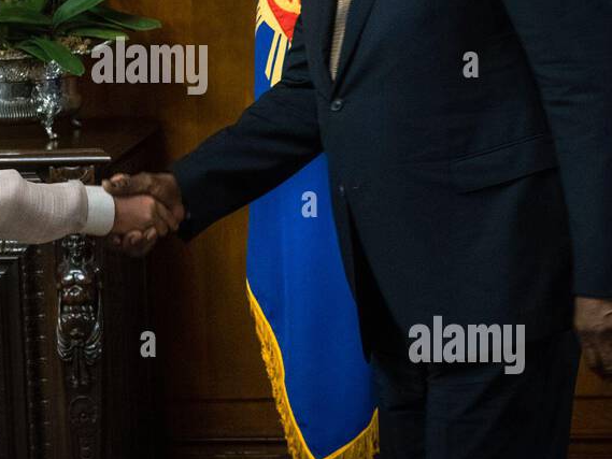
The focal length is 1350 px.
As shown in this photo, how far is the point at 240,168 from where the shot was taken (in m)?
2.49

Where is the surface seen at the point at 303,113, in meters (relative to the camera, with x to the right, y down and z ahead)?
(0.00, -0.21, 2.46)

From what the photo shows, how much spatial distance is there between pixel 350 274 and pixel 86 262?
996 mm

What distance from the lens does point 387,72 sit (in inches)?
79.6

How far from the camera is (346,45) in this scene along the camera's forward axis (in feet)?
6.79

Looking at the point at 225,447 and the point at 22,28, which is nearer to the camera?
the point at 22,28

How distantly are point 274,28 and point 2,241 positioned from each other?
800mm

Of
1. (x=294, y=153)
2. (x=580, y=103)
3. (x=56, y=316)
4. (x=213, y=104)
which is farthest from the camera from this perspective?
(x=213, y=104)

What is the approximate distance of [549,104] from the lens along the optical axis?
191 centimetres

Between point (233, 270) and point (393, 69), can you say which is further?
point (233, 270)

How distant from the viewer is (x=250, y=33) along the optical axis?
11.6 ft

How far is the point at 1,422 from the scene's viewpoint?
305 centimetres

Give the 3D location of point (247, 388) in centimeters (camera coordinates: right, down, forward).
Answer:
(-16, 42, 367)

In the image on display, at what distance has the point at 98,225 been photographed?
2.28 metres

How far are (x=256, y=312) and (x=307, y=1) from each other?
1.18 metres

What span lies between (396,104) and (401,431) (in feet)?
1.76

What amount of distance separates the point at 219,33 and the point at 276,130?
1.13m

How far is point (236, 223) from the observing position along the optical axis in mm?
3627

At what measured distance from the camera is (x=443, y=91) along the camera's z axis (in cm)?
199

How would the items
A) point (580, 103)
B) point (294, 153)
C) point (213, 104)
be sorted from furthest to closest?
point (213, 104)
point (294, 153)
point (580, 103)

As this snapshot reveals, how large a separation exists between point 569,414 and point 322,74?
0.64 meters

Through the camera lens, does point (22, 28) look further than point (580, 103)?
Yes

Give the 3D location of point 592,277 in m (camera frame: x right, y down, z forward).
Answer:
(0.38, 0.06, 1.90)
